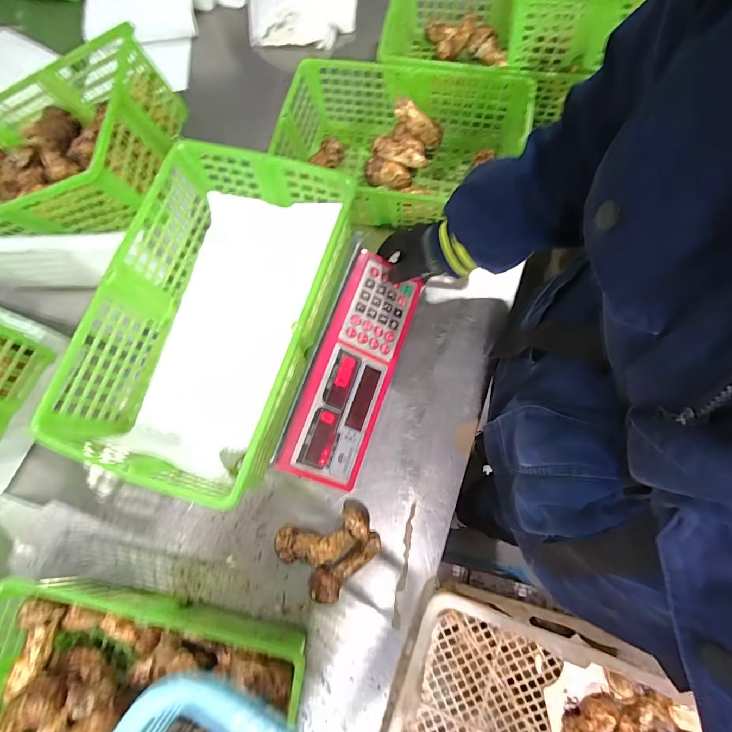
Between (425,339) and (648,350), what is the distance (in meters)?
0.40

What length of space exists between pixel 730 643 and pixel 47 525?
68.8 cm

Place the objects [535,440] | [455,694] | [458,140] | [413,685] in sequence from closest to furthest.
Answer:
1. [535,440]
2. [413,685]
3. [455,694]
4. [458,140]

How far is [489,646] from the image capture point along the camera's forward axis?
0.58 metres

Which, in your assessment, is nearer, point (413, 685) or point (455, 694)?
point (413, 685)

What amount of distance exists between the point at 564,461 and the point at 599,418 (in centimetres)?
4.0

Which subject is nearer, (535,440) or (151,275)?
(535,440)

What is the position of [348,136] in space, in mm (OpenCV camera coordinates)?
(-29, -382, 683)

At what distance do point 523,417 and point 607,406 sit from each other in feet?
0.24

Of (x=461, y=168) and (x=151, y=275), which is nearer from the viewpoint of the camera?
(x=151, y=275)

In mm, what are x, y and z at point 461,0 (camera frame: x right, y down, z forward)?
(156, -597, 674)

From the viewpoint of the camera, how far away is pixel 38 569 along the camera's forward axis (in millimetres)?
521

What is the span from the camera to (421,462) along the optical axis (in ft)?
1.77

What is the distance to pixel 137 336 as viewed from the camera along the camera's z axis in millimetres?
457

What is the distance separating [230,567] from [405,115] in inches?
26.72

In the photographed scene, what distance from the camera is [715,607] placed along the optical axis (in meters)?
0.16

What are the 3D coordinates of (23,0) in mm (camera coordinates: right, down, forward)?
(-670, -715, 796)

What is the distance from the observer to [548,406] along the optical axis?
1.089ft

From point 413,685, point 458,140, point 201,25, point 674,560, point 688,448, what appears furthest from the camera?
point 201,25

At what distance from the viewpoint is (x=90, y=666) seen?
0.46 metres

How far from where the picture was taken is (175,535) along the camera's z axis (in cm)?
53.1

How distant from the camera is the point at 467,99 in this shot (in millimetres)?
611

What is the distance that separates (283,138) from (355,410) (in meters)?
0.40
